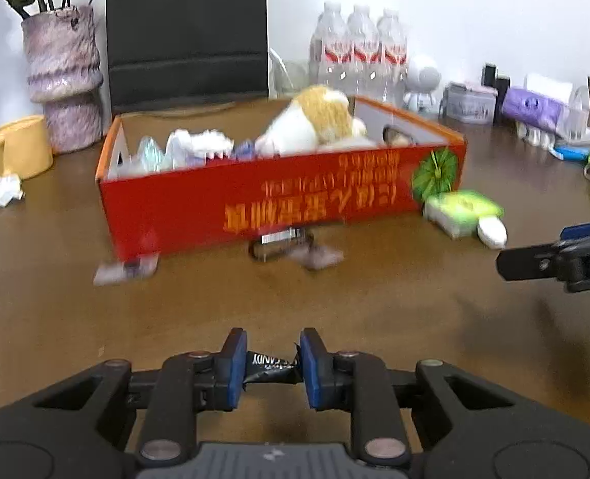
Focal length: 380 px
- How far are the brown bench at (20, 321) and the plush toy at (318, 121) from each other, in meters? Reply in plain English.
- Roughly 0.330 m.
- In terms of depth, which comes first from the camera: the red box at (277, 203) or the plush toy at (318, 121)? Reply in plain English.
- The red box is in front.
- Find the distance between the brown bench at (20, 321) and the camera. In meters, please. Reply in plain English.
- It's about 0.215 m away.
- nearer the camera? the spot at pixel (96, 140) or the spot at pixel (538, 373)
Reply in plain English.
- Closer: the spot at pixel (538, 373)
